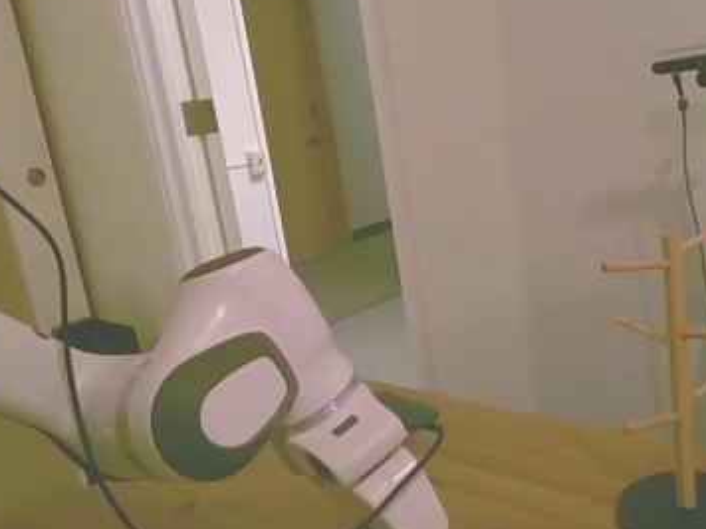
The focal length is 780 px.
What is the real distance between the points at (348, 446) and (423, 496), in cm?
6.7
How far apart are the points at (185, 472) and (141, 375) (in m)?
0.07
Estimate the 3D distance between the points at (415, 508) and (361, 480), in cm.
4.5
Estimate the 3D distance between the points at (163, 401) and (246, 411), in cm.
5.4
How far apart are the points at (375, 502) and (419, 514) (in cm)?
3.6
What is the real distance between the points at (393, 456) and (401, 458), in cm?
0.6
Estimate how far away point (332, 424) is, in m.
0.59
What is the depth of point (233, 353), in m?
0.52
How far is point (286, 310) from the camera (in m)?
0.57
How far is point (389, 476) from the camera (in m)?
0.57
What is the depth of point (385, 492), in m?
0.56
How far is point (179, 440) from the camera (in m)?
0.49
